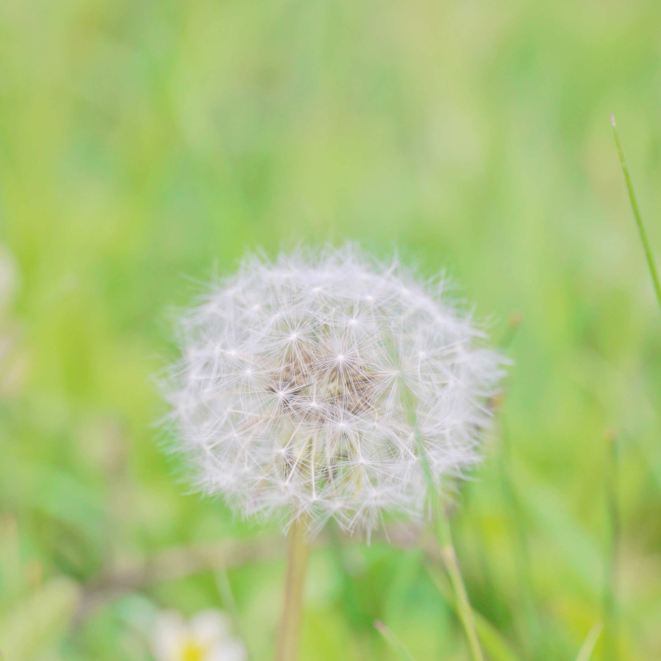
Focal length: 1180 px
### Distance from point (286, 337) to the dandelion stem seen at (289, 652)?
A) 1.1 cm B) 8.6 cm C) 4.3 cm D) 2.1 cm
C) 4.3 cm

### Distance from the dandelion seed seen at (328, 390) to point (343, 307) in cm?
1.5 cm

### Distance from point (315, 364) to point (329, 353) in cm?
0.3 cm

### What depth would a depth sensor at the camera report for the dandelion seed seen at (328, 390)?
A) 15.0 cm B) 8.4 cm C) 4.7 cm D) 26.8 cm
A) 15.0 cm

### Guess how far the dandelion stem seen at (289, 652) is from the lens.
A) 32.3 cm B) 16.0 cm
B) 16.0 cm

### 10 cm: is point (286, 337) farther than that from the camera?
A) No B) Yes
B) Yes

